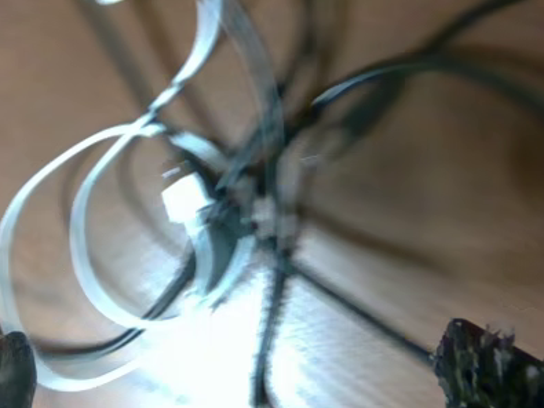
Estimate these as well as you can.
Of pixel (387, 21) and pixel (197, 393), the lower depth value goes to pixel (387, 21).
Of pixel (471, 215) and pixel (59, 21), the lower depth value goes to pixel (471, 215).
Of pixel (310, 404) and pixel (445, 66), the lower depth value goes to pixel (445, 66).
